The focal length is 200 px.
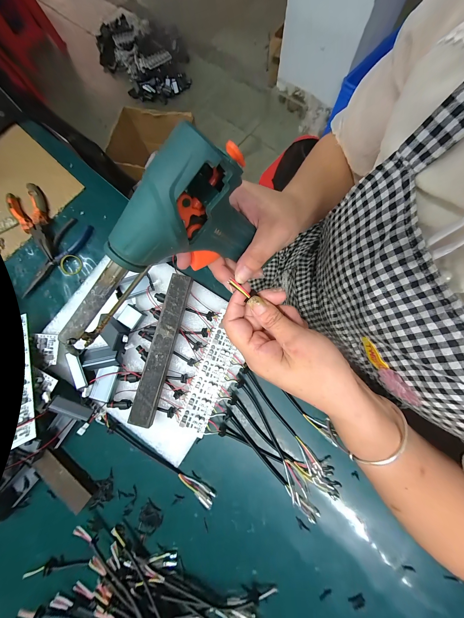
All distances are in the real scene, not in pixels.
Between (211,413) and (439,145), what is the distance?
338mm

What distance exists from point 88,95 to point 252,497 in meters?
2.035

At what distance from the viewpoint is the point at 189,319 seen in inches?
11.90

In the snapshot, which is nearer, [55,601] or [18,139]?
[55,601]

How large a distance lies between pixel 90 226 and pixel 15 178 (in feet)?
0.502

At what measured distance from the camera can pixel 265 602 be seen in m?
0.245

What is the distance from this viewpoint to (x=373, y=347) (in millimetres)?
207

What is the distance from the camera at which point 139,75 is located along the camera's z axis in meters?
1.174

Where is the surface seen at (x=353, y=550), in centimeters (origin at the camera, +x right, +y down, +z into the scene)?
(15.6, 31.1, 25.7)

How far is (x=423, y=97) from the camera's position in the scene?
0.142 m

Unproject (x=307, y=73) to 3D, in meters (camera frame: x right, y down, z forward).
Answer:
(0.382, -1.187, 1.006)

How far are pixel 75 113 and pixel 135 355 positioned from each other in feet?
5.647

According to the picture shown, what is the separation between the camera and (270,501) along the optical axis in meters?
0.272

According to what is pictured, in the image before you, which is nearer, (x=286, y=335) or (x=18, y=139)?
(x=286, y=335)

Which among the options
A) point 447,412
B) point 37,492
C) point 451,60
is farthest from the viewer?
point 37,492

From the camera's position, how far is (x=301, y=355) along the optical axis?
148mm

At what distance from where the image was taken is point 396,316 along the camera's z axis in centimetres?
17.2

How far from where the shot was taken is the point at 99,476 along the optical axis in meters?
0.280

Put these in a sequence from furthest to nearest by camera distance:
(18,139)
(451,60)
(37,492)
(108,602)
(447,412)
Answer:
(18,139)
(37,492)
(108,602)
(447,412)
(451,60)

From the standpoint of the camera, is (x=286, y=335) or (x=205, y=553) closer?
(x=286, y=335)

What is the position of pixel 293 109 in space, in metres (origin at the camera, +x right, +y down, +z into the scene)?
(0.350, -1.144, 1.142)

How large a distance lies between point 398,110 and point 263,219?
0.130 meters

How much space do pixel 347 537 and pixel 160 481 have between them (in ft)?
0.847
